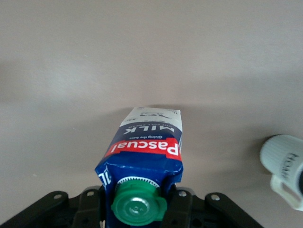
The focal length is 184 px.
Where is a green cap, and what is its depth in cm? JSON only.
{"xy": [138, 207], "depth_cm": 11.1}
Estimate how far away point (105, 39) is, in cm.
32.4
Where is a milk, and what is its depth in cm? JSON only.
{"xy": [147, 148], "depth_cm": 13.2}
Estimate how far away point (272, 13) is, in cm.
30.9
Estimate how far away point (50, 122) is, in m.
0.355
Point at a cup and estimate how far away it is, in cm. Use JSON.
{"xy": [284, 161], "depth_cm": 28.2}
